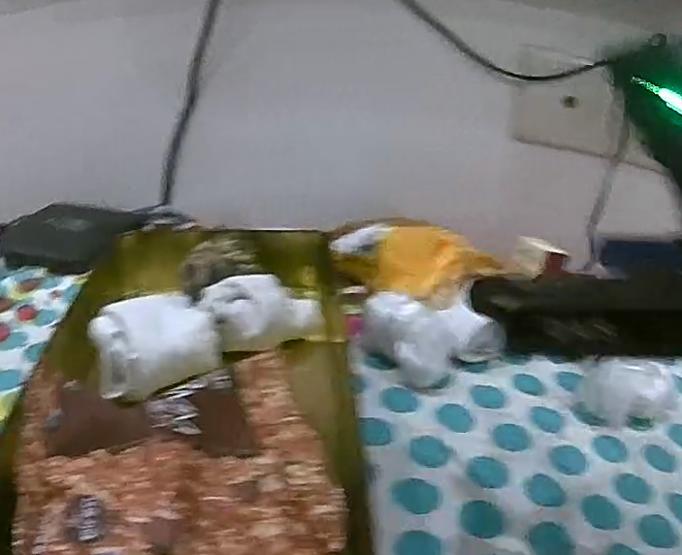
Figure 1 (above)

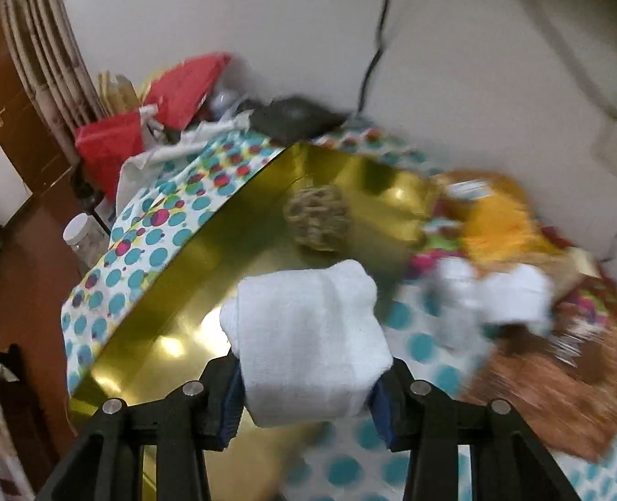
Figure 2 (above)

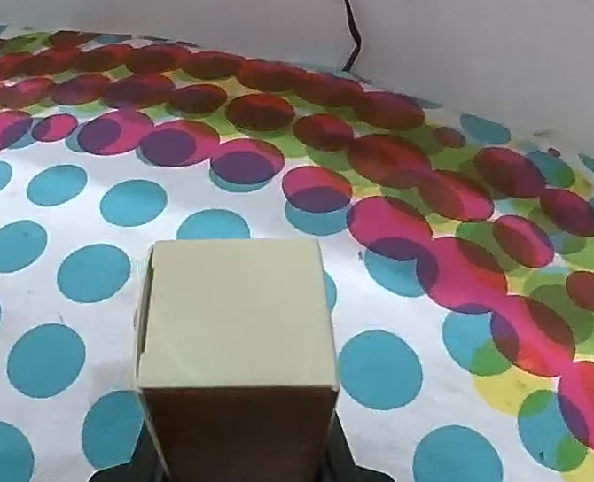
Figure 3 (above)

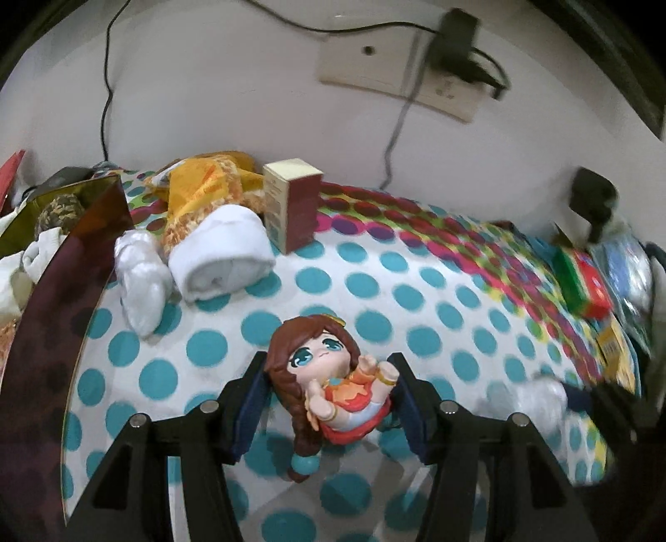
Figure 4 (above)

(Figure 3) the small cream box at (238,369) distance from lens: 0.072 metres
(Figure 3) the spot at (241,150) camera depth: 0.213 metres
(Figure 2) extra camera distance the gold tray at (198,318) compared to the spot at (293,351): 0.135 metres
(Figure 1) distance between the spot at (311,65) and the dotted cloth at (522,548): 0.415 metres
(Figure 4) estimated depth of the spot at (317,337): 0.104 metres
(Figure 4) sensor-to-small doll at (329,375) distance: 0.091 metres
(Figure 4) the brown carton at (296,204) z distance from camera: 0.158 metres
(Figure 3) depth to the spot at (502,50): 0.225 metres
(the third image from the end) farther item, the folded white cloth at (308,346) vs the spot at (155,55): the spot at (155,55)
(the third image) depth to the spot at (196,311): 0.078 metres
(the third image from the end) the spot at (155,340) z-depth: 0.208 metres
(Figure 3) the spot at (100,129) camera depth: 0.221 metres
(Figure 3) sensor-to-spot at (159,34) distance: 0.291 metres
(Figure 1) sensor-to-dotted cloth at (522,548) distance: 0.250 metres
